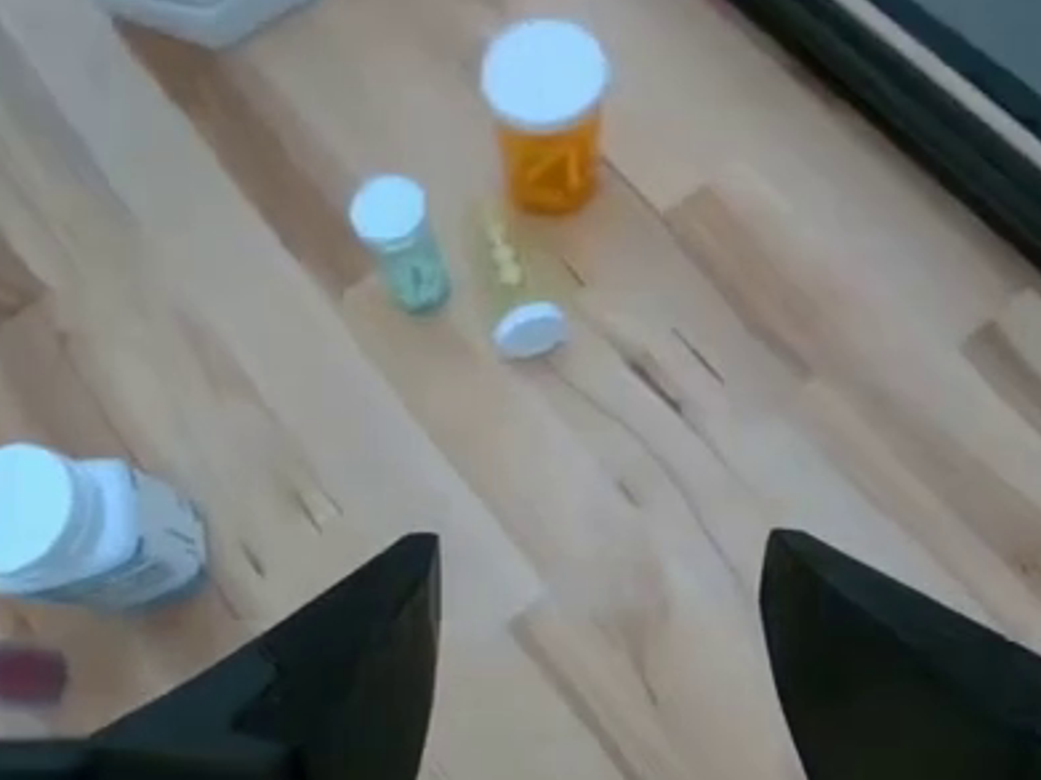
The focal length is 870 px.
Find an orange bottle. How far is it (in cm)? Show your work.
Pixel: (547, 62)
Opposite edges: (545, 19), (545, 211)
Size in the image = 211 - 19 = 192 px
True size ≈ 7.2 cm
Depth = focal length * true size / size in the image = 870 * 7.2 / 192 = 32.6 cm
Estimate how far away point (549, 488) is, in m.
0.325
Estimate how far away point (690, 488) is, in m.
0.320
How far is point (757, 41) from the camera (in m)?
0.382
